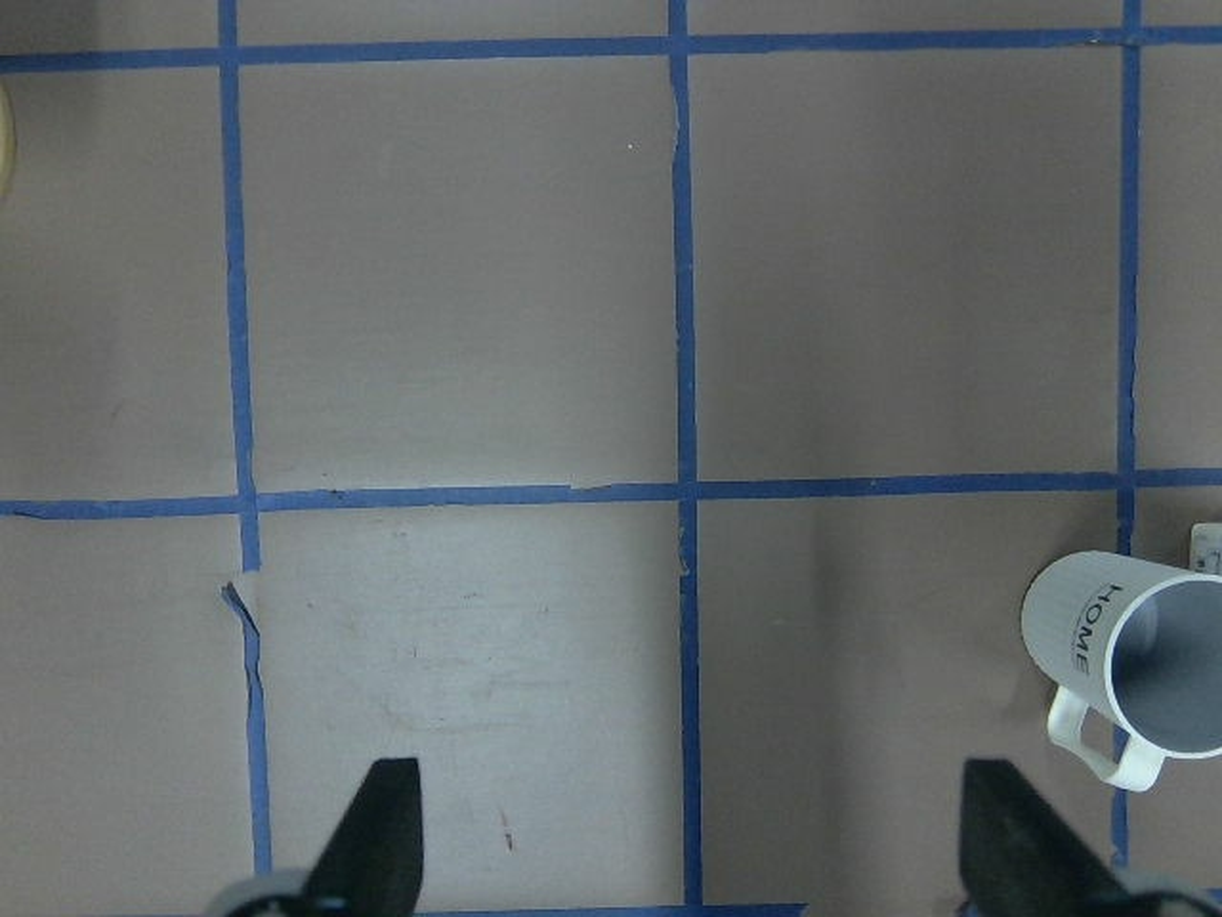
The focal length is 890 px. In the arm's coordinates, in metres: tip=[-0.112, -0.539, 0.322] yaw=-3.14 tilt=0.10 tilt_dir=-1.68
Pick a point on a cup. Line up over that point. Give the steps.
Cup: at (1137, 660)
Where the gripper would land: (637, 561)
Error right in the image: about 0.271 m
Error up in the image: about -0.058 m
Image right, in the arm's axes = (cos(yaw), sin(yaw)) = (cos(-3.14), sin(-3.14)) = (-1.000, -0.002)
Image up, in the arm's axes = (-sin(yaw), cos(yaw)) = (0.002, -1.000)
Move = error right * image right + error up * image up = 0.271 * (-1.000, -0.002) + (-0.058) * (0.002, -1.000) = (-0.271, 0.057) m
Goal = tip + move = (-0.112, -0.539) + (-0.271, 0.057) = (-0.383, -0.482) m
Distance to move = sqrt((-0.271)^2 + 0.057^2) = 0.277 m
Lined up before moving (within 0.02 m)? 0.277 >= 0.02, so no
